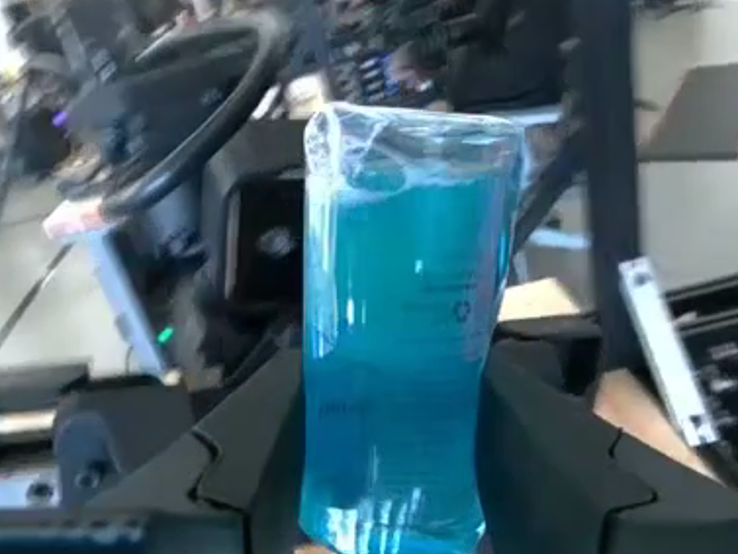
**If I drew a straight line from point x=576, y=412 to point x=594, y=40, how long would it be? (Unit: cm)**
42.0 centimetres

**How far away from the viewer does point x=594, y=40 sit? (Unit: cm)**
44.2 centimetres

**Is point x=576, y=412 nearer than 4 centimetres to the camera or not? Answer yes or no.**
no

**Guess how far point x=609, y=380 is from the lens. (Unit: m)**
0.590 metres

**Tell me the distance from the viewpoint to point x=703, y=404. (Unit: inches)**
20.3 inches

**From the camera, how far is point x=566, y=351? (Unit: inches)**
7.7 inches

